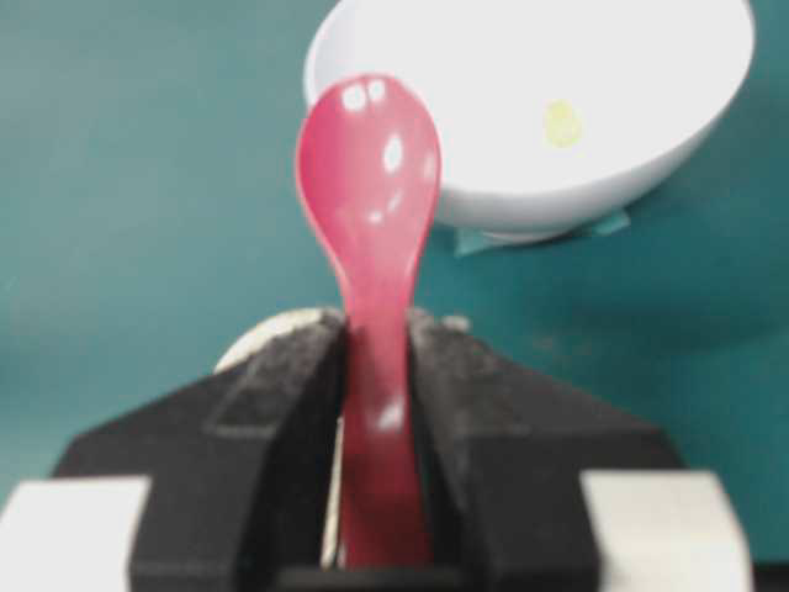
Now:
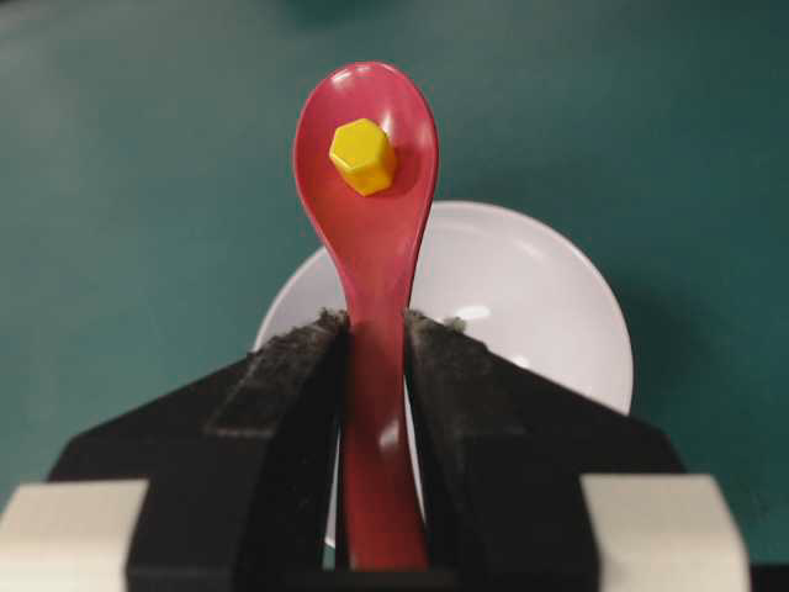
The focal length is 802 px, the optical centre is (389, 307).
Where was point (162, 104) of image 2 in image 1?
out of view
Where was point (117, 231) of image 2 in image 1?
[177, 30]
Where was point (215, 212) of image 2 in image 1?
[281, 18]
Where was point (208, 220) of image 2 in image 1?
[273, 23]
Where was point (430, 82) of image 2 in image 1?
out of view
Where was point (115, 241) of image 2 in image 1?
[173, 37]
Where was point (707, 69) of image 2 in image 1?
out of view
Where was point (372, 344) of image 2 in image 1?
moved
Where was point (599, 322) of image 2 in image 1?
[707, 21]
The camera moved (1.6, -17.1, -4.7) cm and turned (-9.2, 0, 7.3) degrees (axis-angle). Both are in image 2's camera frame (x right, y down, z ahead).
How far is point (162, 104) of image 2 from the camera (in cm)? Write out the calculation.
Same point in image 1: out of view, so can't triangulate
Estimated depth ≈ 52.8 cm
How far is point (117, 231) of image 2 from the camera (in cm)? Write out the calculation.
Same point in image 1: (177, 30)
Lens distortion: small
Corrected for the turn = (177, 30) rotated by (9.2, 0, -7.3) degrees = (118, -91)
Shift in y = -91 - 231 = -322 px
Pixels from centre = -91 - 307 = -398 px
Depth = (focal length * move down - pixels from centre * move ahead) / shift = (802 * (-17.1) - (-398) * (-4.7)) / (-322) = (-13714.2 - 1870.6) / (-322) = -15584.8 / (-322) = 48.4 cm
